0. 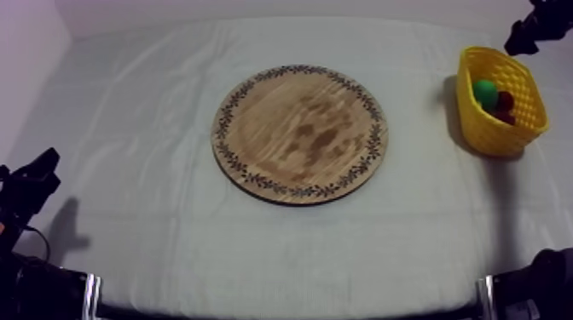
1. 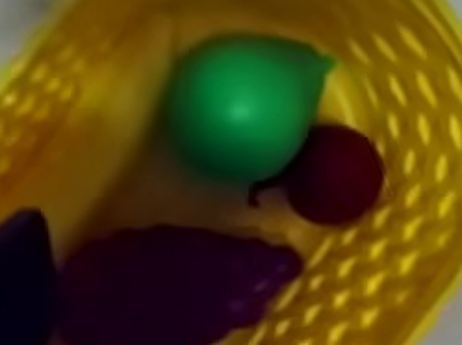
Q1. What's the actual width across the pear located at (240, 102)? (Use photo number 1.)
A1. ~59 mm.

